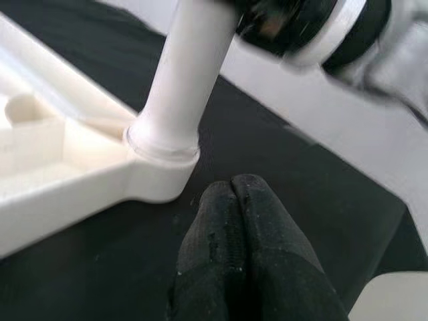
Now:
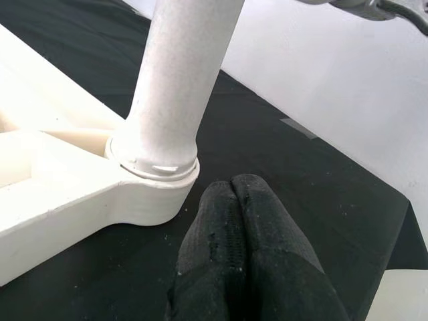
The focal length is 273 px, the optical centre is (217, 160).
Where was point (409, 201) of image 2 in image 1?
[406, 205]
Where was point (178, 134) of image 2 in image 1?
[184, 121]
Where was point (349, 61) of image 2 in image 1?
hidden
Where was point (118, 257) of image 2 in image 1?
[129, 227]
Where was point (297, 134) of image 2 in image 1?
[298, 140]
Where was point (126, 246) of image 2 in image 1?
[135, 219]
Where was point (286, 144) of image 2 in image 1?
[286, 148]
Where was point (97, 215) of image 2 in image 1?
[112, 189]
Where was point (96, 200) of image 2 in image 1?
[112, 175]
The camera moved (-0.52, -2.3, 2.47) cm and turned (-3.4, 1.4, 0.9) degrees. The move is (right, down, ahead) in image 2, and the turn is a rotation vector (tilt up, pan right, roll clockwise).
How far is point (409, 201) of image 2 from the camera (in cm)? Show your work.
In image 1: (406, 205)
Lens distortion: small
Corrected for the turn = (406, 205) rotated by (3.4, -1.4, -0.9) degrees = (395, 185)
Disparity in y = 185 - 201 = -16 px
Pixels from centre = 185 - 160 = 25 px
Depth = (focal length * move down - pixels from centre * move ahead) / disparity = (273 * (-2.3) - 25 * 2.47) / (-16) = (-627.9 - 61.75) / (-16) = -689.65 / (-16) = 43.1 cm
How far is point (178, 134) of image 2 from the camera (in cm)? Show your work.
In image 1: (184, 121)
Lens distortion: small
Corrected for the turn = (184, 121) rotated by (3.4, -1.4, -0.9) degrees = (176, 105)
Disparity in y = 105 - 134 = -29 px
Pixels from centre = 105 - 160 = -55 px
Depth = (focal length * move down - pixels from centre * move ahead) / disparity = (273 * (-2.3) - (-55) * 2.47) / (-29) = (-627.9 - (-135.85)) / (-29) = -492.05 / (-29) = 17.0 cm
